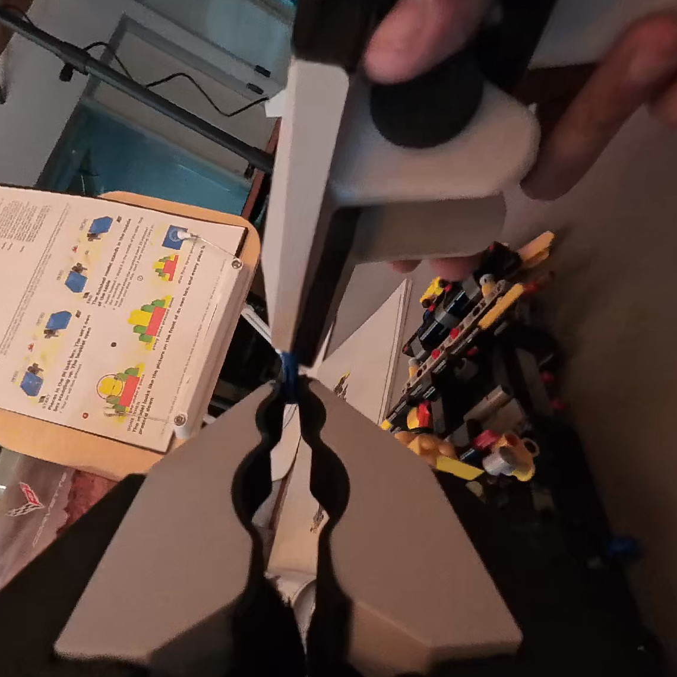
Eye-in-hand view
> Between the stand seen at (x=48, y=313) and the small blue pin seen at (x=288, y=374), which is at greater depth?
the stand
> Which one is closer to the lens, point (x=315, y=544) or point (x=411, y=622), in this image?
point (x=411, y=622)
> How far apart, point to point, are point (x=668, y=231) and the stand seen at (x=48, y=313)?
0.575m
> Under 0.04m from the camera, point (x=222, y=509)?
no
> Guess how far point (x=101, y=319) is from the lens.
0.541m
